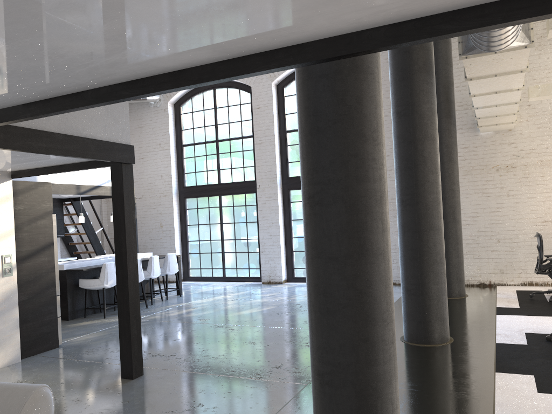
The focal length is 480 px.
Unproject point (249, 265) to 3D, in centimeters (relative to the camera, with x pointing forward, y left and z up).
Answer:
(1195, 67, -128)

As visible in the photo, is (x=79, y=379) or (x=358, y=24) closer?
(x=358, y=24)

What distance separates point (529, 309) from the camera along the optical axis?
279 inches

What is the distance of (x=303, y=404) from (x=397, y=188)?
113 inches

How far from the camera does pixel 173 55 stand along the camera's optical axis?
2063mm

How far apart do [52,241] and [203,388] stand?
3.19 m

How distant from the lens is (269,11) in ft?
5.51

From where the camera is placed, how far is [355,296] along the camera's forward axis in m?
2.70

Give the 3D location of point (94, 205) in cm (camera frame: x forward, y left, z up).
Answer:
(1317, 500, 26)

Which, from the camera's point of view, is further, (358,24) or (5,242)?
(5,242)

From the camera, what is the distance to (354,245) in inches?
107

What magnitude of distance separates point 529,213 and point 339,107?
25.4ft

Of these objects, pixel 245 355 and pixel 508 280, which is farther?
pixel 508 280

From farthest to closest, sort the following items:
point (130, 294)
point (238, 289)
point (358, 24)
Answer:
point (238, 289) → point (130, 294) → point (358, 24)

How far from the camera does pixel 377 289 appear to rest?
8.98 ft

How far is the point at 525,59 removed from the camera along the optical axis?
4764 mm

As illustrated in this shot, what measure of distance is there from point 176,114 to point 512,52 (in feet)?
31.6

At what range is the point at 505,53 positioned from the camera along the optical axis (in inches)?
179

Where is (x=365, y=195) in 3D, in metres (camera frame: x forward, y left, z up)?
(2.72, -0.51, 0.10)

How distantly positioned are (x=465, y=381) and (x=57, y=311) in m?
5.04

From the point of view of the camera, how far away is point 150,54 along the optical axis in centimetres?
204

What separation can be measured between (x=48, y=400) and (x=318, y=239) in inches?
65.1

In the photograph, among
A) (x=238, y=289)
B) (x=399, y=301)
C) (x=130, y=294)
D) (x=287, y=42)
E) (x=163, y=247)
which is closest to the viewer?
(x=287, y=42)
